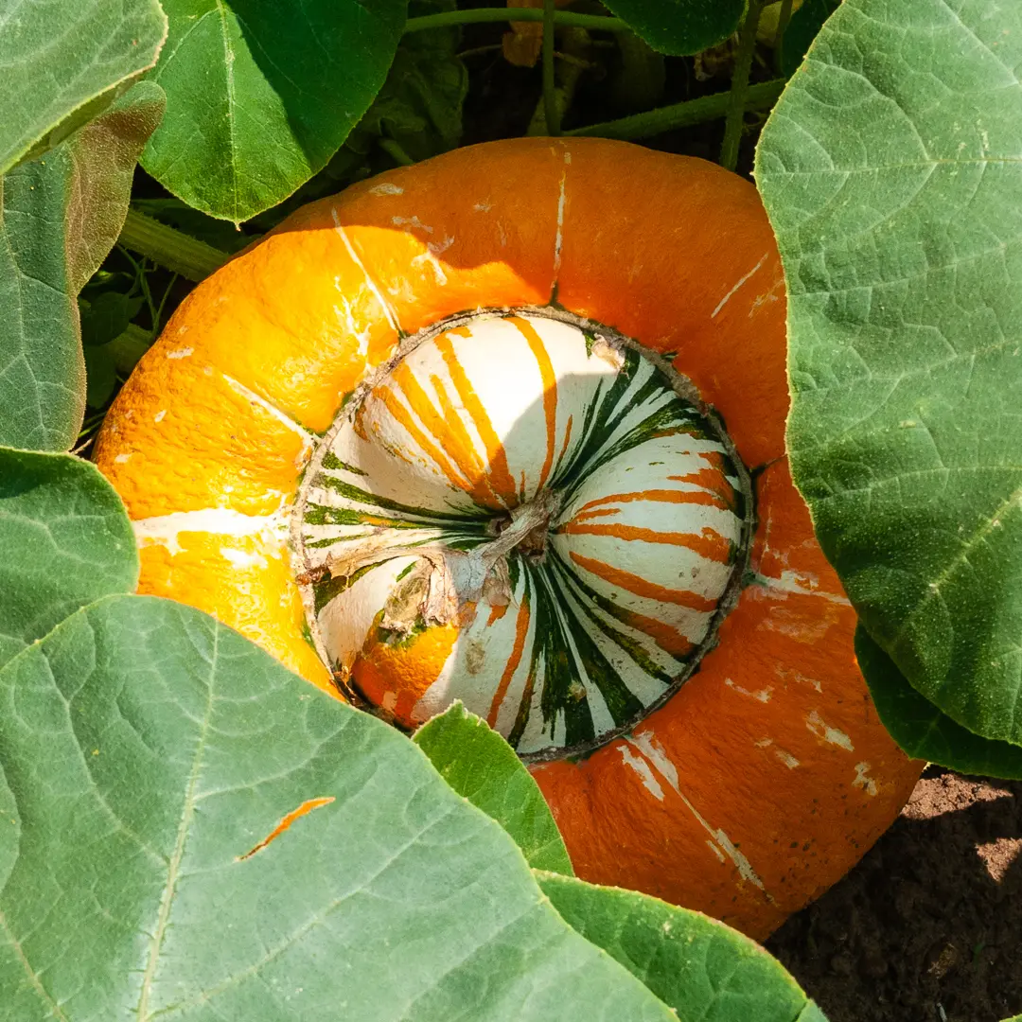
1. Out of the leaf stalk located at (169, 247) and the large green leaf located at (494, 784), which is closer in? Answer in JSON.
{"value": "large green leaf"}
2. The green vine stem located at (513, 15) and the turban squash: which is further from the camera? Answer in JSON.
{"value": "green vine stem"}
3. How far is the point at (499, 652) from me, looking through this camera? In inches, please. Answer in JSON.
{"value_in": 20.9}
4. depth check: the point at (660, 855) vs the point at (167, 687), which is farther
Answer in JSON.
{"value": "point at (660, 855)"}
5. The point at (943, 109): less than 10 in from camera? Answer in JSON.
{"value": false}
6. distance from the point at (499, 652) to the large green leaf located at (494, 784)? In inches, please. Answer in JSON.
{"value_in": 2.4}
